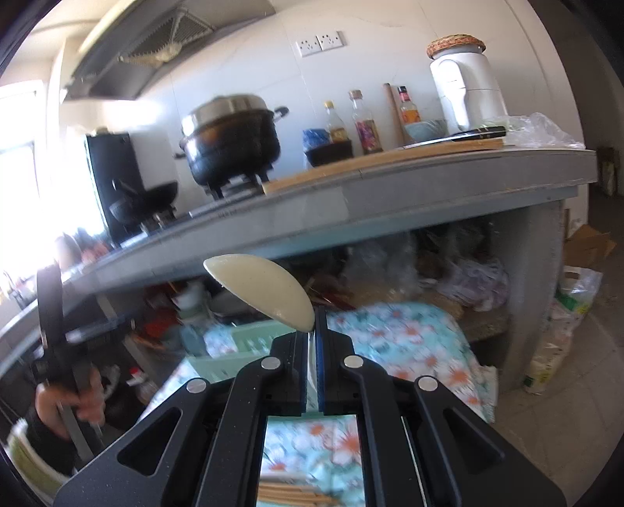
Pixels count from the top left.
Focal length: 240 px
Question: Find the distance between the spot at (363, 194) and the camera. I need it in cm.
Answer: 34.3

Question: What distance separates the spot at (489, 148) from the spot at (382, 127) (cm)?
Answer: 56.8

Question: How far is the spot at (345, 436) from me, looking through this camera (cm)?
Answer: 24.6

Question: Compute the depth of the spot at (267, 118) in camera coordinates. I need it in cm.
Answer: 57.6

Question: is the spot at (382, 127) further away than 100 cm from cam
Reply YES or NO.
Answer: NO

